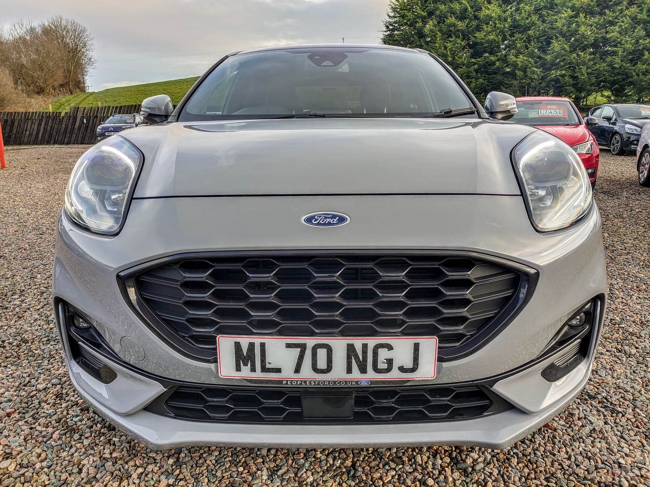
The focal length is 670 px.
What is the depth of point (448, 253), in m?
1.678
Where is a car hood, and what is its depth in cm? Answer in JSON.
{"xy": [327, 157], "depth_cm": 193.1}
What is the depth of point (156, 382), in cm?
174.9
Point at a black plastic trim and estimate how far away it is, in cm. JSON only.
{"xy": [445, 356], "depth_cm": 171.6}
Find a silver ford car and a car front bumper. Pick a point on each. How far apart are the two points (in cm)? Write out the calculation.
Silver ford car: at (329, 258), depth ≈ 169.4 cm
Car front bumper: at (247, 230), depth ≈ 169.6 cm
Offset across the image ≈ 21.9 cm
Depth offset = 169.6 - 169.4 = 0.2 cm
Total distance = √(offset across the image² + depth offset²) = √(21.9² + 0.2²) = 21.9 cm
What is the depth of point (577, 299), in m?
1.794
